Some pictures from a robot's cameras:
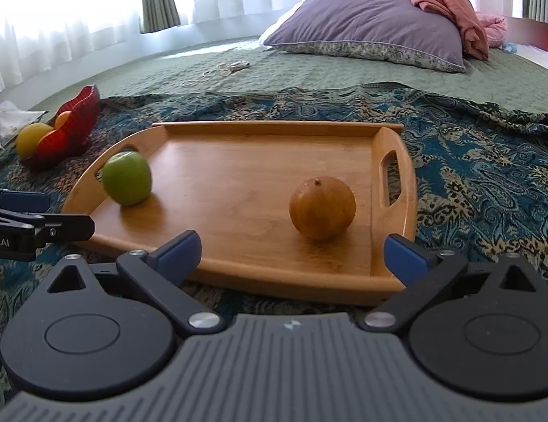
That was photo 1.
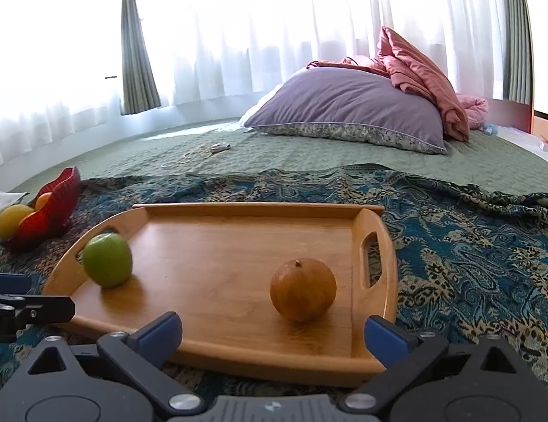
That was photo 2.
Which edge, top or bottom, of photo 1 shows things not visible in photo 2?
bottom
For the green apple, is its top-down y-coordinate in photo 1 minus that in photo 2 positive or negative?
negative
